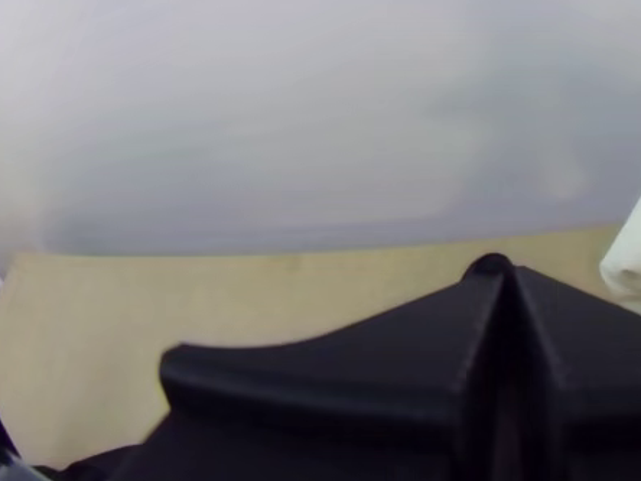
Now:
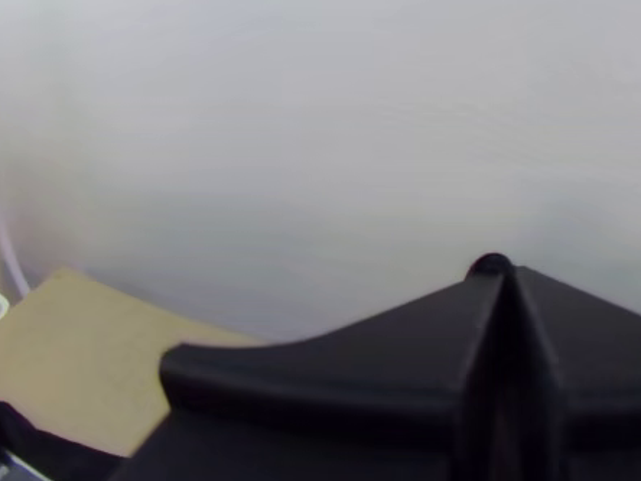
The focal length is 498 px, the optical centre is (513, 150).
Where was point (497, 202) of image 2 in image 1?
[422, 10]
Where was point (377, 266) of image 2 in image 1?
[304, 127]
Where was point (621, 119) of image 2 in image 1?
out of view
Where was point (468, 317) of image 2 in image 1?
on the gripper
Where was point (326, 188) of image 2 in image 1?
[221, 53]
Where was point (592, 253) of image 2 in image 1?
[557, 49]
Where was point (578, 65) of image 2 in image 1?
out of view
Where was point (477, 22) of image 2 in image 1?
out of view
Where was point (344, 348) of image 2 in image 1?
on the gripper
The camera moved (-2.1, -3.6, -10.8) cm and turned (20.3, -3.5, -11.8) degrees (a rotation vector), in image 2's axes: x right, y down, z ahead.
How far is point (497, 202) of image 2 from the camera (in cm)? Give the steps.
Same point in image 1: (422, 10)
Lens distortion: too large to triangulate
Depth by eye ~ 49.6 cm
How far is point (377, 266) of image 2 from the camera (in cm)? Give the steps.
Same point in image 1: (304, 127)
Lens distortion: too large to triangulate
Depth by eye ~ 54.3 cm
